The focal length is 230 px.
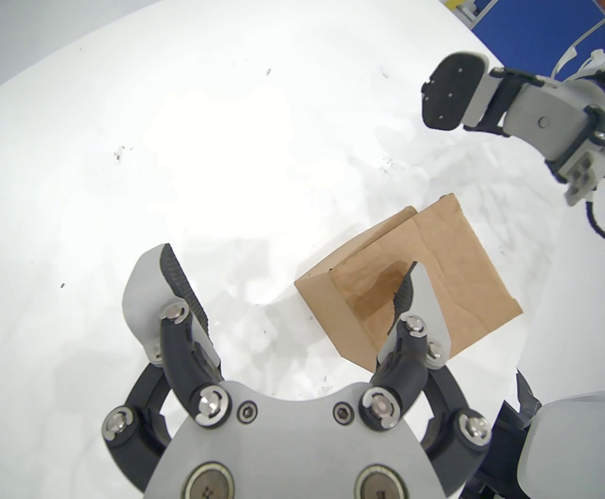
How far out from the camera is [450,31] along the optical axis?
1.173 ft

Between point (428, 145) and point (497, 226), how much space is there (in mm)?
142

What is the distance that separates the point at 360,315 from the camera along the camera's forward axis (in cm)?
12.9

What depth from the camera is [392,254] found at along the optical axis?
125mm

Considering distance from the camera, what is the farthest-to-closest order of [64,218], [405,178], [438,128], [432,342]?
[405,178]
[438,128]
[64,218]
[432,342]

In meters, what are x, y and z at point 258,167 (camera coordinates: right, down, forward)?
(-0.034, -0.083, 0.213)

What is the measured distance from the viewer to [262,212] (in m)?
0.206

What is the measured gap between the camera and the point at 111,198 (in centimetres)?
17.4

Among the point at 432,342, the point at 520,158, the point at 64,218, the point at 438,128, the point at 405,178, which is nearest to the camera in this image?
the point at 432,342

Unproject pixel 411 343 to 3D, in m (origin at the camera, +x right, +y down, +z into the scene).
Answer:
(0.041, 0.031, 0.079)

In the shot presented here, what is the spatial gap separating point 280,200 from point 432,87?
156mm

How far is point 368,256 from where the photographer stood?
124mm

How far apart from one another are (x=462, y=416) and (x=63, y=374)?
22.9 centimetres

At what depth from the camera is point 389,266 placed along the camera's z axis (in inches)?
4.92

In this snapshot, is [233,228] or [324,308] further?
[233,228]

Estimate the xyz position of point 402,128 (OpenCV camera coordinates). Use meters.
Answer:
(0.135, -0.158, 0.275)

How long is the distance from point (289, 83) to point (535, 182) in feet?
1.344

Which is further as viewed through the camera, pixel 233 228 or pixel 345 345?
pixel 233 228

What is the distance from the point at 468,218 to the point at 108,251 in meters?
0.378

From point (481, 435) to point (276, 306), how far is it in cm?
15.0

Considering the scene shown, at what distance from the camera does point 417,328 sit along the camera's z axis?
3.27 inches

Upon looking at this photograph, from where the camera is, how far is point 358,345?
150 millimetres
